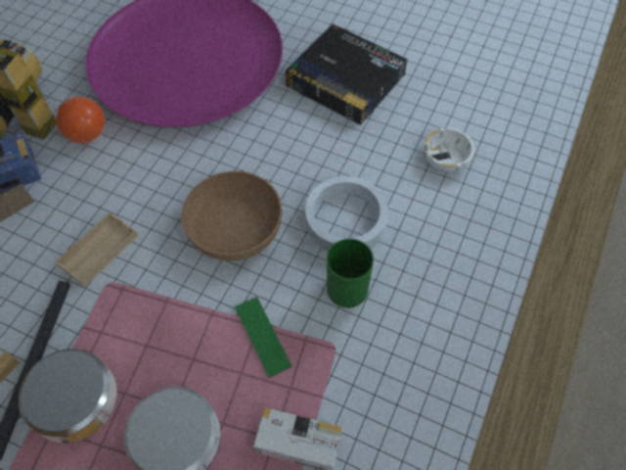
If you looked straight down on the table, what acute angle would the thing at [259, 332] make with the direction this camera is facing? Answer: 26°
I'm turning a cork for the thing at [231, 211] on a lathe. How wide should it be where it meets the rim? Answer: 10.9 cm
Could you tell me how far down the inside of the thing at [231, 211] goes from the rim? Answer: 2.7 cm
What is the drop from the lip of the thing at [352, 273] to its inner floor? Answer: 6.4 cm
